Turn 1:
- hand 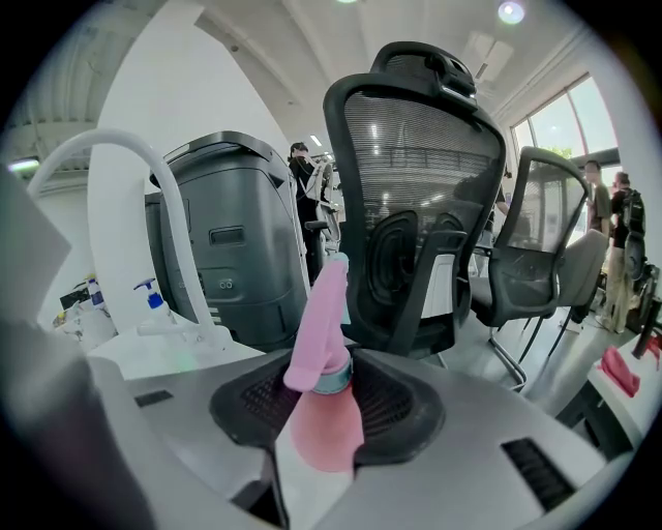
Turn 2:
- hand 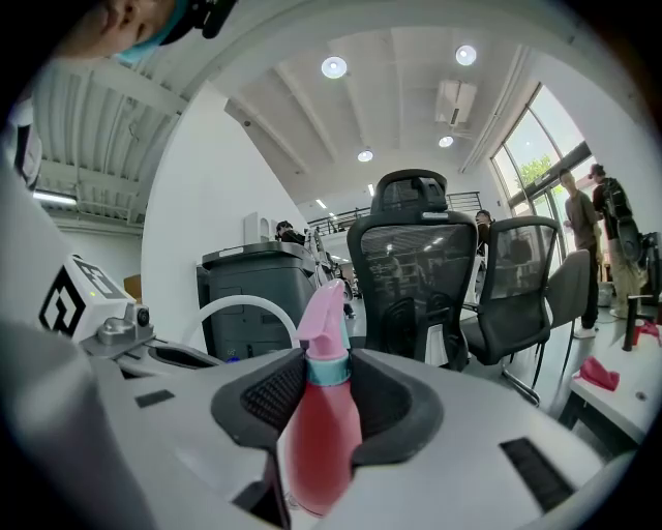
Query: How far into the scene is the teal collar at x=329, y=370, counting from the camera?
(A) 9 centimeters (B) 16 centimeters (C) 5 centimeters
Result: (A) 9 centimeters
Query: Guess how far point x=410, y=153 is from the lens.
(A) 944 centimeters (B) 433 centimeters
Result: (B) 433 centimeters
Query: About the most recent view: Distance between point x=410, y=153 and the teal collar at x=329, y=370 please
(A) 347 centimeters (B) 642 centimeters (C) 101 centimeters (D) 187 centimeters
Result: (B) 642 centimeters
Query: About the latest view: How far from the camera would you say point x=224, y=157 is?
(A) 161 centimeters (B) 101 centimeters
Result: (A) 161 centimeters
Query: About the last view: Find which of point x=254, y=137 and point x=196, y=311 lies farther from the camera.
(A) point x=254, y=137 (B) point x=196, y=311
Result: (A) point x=254, y=137
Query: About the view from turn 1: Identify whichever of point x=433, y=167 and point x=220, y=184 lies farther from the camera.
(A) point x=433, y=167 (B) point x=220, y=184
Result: (B) point x=220, y=184
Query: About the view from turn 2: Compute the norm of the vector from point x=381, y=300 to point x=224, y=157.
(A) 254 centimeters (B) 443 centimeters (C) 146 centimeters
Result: (A) 254 centimeters
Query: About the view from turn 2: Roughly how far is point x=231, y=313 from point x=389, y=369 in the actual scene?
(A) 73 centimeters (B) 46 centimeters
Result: (A) 73 centimeters
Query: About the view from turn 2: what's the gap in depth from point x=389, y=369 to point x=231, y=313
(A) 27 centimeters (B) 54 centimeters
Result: (B) 54 centimeters
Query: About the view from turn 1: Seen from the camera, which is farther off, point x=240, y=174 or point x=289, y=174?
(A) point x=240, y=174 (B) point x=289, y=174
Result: (B) point x=289, y=174
